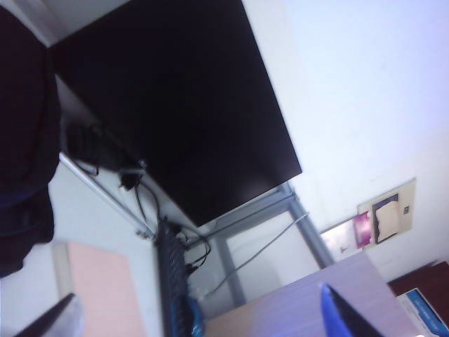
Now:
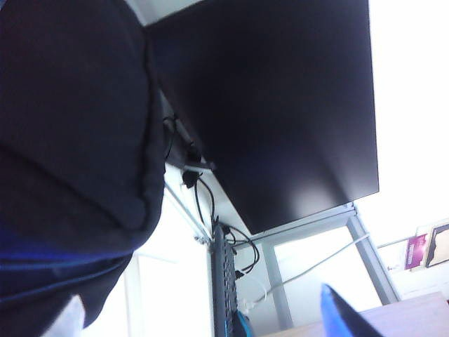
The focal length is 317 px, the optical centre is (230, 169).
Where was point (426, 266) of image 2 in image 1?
[376, 242]
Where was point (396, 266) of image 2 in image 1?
[349, 246]
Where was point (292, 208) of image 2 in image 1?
[228, 196]
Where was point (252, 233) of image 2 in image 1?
[197, 225]
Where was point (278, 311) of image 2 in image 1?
[233, 295]
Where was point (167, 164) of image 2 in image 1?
[101, 168]
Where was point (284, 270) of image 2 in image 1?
[236, 259]
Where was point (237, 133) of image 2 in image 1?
[159, 131]
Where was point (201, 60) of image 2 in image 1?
[110, 67]
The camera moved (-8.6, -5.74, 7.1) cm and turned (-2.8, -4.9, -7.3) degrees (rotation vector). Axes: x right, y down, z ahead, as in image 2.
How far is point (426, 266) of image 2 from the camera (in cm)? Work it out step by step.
In image 1: (376, 242)
Lens distortion: small
With the camera's turn undone = (376, 242) rotated by (2.8, 4.9, 7.3) degrees = (398, 249)
Disparity in x = 398 - 426 = -28 px
Pixels from centre = 398 - 230 = 168 px
Depth = (focal length * move right - pixels from centre * move ahead) / disparity = (317 * (-8.6) - 168 * 7.1) / (-28) = (-2726.2 - 1192.8) / (-28) = -3919 / (-28) = 140.0 cm
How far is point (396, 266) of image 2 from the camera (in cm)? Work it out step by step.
In image 1: (349, 246)
Lens distortion: small
With the camera's turn undone = (349, 246) rotated by (2.8, 4.9, 7.3) degrees = (369, 249)
Disparity in x = 369 - 396 = -27 px
Pixels from centre = 369 - 230 = 139 px
Depth = (focal length * move right - pixels from centre * move ahead) / disparity = (317 * (-8.6) - 139 * 7.1) / (-27) = (-2726.2 - 986.9) / (-27) = -3713.1 / (-27) = 137.5 cm
